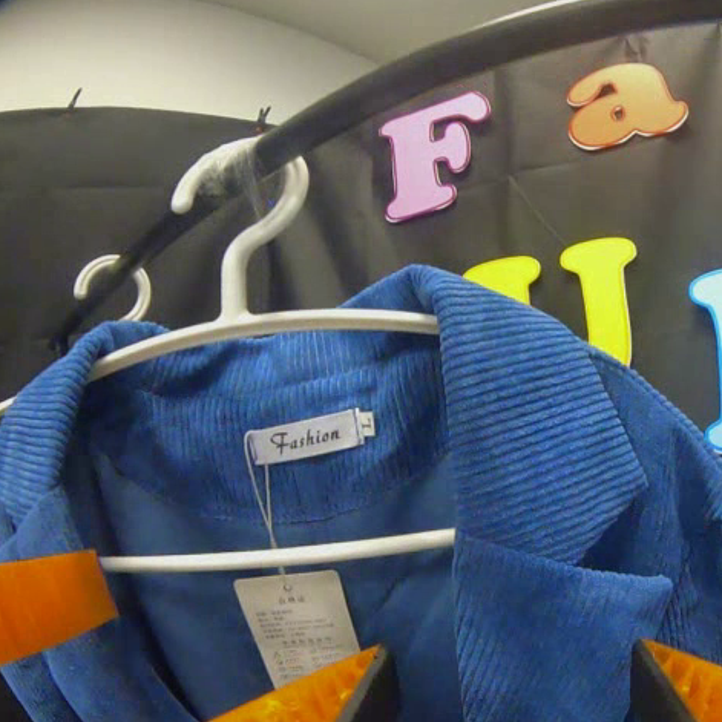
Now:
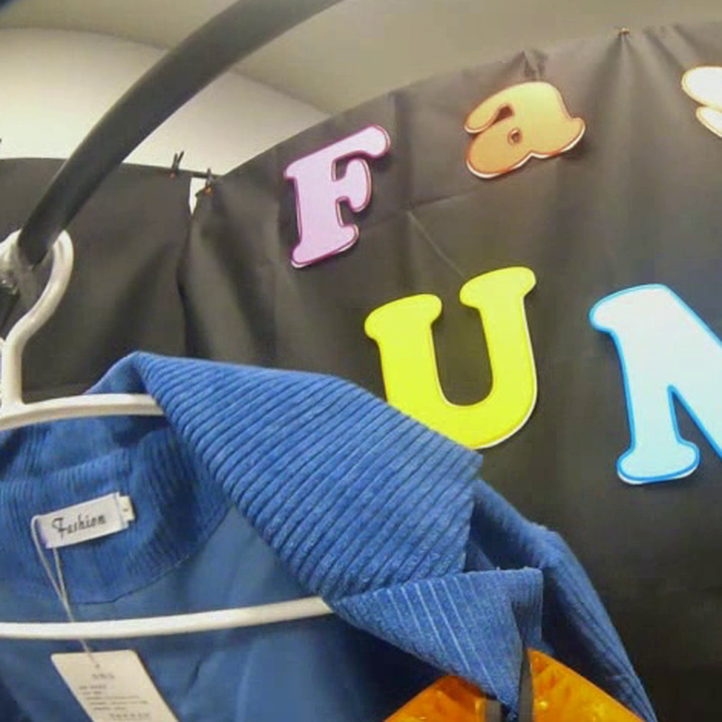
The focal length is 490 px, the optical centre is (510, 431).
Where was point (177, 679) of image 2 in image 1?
[367, 601]
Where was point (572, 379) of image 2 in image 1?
[666, 349]
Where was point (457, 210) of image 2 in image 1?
[558, 179]
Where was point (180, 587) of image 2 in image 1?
[401, 507]
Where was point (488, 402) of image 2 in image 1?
hidden
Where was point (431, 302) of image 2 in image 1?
[530, 264]
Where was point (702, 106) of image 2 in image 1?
out of view
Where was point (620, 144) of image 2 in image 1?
[720, 130]
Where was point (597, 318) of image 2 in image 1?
[695, 293]
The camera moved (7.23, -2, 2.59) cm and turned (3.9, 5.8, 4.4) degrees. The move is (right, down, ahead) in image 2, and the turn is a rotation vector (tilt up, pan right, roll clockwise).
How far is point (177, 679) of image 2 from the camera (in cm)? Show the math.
Same point in image 1: (367, 601)
Lens distortion: too large to triangulate
Estimated depth ≈ 14.6 cm
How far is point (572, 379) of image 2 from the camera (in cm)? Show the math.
Same point in image 1: (666, 349)
Lens distortion: too large to triangulate
Estimated depth ≈ 74.4 cm
